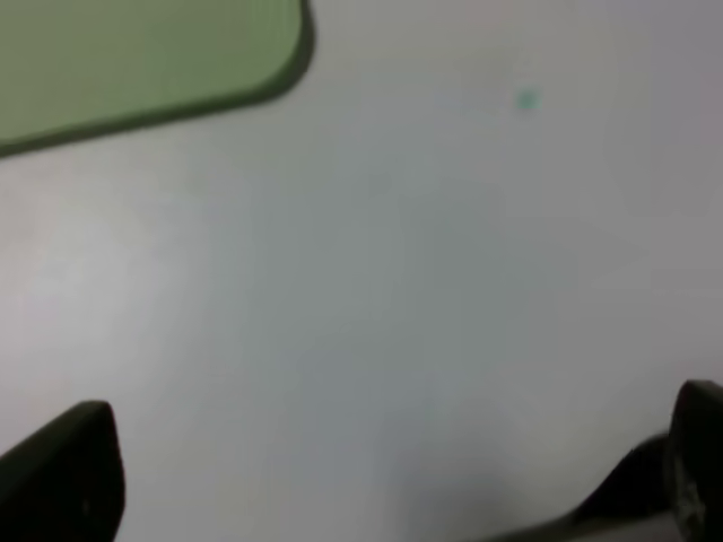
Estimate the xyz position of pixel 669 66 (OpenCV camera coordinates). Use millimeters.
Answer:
(154, -99, 345)

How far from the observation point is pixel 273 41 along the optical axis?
33.4 centimetres

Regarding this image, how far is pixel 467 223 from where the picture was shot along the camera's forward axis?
1.128 ft

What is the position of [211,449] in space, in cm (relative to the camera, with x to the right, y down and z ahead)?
(-7.0, 8.7, 32.7)

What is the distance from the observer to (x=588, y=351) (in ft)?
1.08

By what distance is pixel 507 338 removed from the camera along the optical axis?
1.091 feet

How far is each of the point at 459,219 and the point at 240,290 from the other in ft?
0.38

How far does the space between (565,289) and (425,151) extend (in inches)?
3.77

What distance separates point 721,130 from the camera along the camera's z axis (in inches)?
13.45

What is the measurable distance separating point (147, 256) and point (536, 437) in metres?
0.21

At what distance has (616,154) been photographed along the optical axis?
340 mm

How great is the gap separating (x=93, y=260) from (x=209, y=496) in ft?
0.41

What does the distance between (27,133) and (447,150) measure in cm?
20.4

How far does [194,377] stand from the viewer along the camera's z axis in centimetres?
33.1

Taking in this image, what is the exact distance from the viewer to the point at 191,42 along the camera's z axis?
1.098ft

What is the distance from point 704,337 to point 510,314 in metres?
0.09

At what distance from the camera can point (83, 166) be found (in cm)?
34.4

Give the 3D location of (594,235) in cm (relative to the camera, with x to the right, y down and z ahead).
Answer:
(11.4, -1.5, 33.6)
